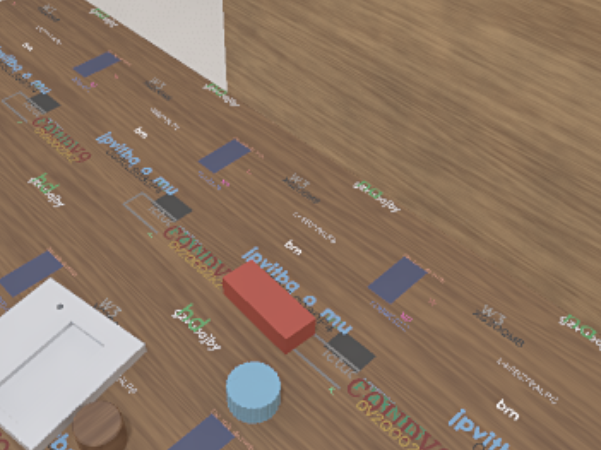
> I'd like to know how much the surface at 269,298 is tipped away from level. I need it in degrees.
0 degrees.
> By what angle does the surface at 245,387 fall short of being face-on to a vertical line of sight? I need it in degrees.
0 degrees.
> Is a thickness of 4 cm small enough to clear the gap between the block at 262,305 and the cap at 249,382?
No.
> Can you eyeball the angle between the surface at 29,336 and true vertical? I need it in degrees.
90 degrees.
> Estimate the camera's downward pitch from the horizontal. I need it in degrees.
46 degrees.
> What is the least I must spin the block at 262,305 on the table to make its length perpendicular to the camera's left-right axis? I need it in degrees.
44 degrees.
